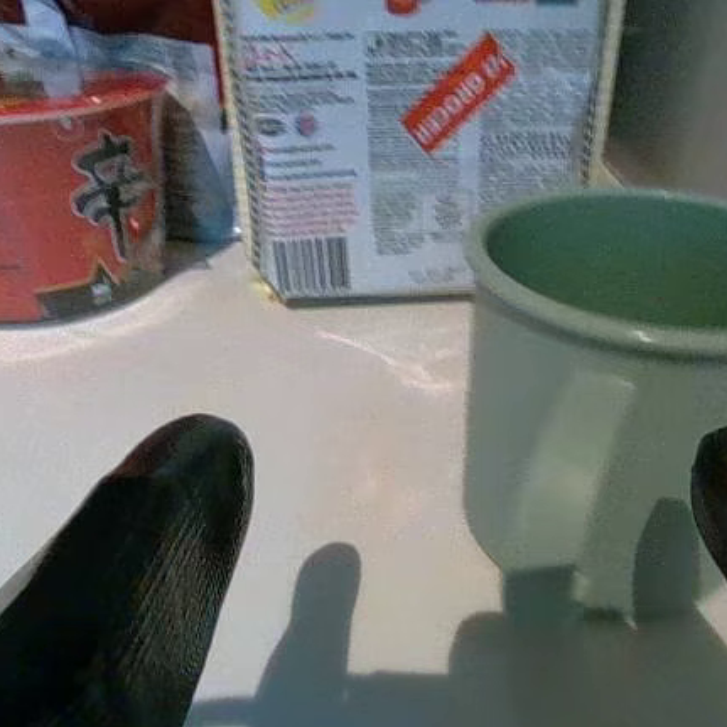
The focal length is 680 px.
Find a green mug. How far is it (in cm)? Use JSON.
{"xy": [650, 361], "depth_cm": 11.3}
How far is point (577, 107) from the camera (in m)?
0.253
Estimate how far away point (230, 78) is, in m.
0.252
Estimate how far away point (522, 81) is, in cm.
24.7
